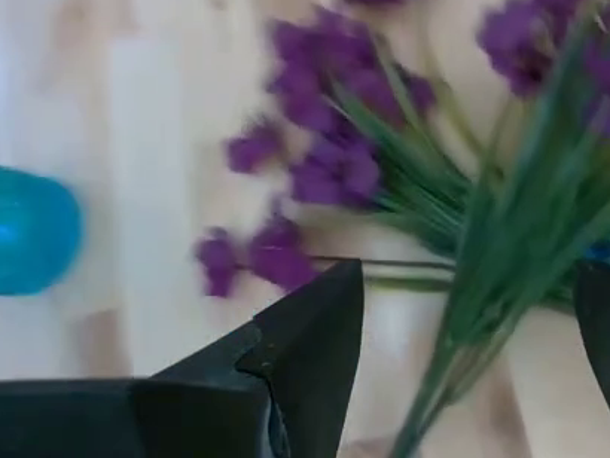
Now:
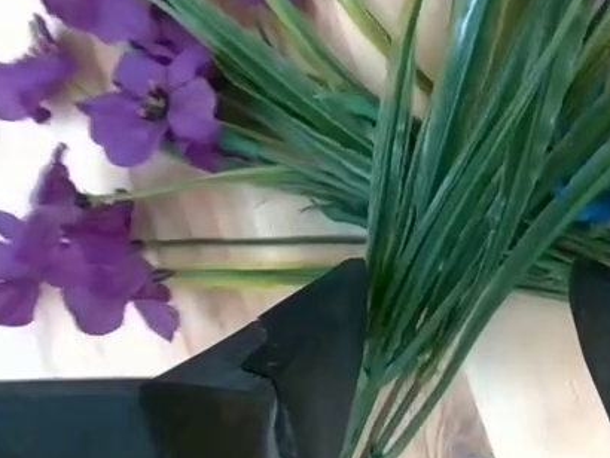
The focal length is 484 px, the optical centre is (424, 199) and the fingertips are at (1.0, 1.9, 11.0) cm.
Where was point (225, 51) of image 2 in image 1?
[382, 144]
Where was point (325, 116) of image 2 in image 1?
[437, 187]
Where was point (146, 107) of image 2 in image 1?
[329, 173]
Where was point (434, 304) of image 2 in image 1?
[493, 300]
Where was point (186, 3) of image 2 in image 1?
[359, 115]
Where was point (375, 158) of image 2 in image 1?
[466, 215]
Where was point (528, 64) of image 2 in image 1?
[559, 170]
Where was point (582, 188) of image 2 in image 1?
[584, 238]
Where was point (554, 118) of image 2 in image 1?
[572, 198]
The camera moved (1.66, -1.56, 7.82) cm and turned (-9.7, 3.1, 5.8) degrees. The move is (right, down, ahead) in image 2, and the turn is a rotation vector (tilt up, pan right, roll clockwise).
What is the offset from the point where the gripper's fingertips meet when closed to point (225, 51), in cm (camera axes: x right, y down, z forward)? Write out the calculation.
Same point in image 1: (382, 144)
Lens distortion: small
With the camera's turn undone = (382, 144) rotated by (9.7, -3.1, -5.8) degrees = (344, 64)
Parallax in x = 344 - 225 = 119 px
Pixels from centre = 344 - 424 = -80 px
Depth = (focal length * move right - pixels from centre * move ahead) / parallax = (484 * 1.66 - (-80) * 7.82) / 119 = (803.44 - (-625.6)) / 119 = 1429.04 / 119 = 12.0 cm
Right of the camera = (x - centre x) * depth / focal length = (225 - 424) * 12.0 / 484 = -4.9 cm
Down from the camera = (y - centre y) * depth / focal length = (51 - 199) * 12.0 / 484 = -3.7 cm
From the fingertips = (right, down, depth) - fingertips = (-4.9, -3.7, 12.0) - (1.0, 1.9, 11.0) = (-5.9, -5.6, 1.0) cm
Would the fingertips close on that exact spot? no
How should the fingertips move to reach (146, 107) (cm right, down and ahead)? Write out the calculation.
Same point in image 1: (329, 173)
Lens distortion: small
With the camera's turn undone = (329, 173) rotated by (9.7, -3.1, -5.8) degrees = (293, 100)
Parallax in x = 293 - 146 = 147 px
Pixels from centre = 293 - 424 = -131 px
Depth = (focal length * move right - pixels from centre * move ahead) / parallax = (484 * 1.66 - (-131) * 7.82) / 147 = (803.44 - (-1024.42)) / 147 = 1827.86 / 147 = 12.4 cm
Right of the camera = (x - centre x) * depth / focal length = (146 - 424) * 12.4 / 484 = -7.1 cm
Down from the camera = (y - centre y) * depth / focal length = (107 - 199) * 12.4 / 484 = -2.4 cm
From the fingertips = (right, down, depth) - fingertips = (-7.1, -2.4, 12.4) - (1.0, 1.9, 11.0) = (-8.1, -4.3, 1.4) cm
Would the fingertips close on that exact spot? no
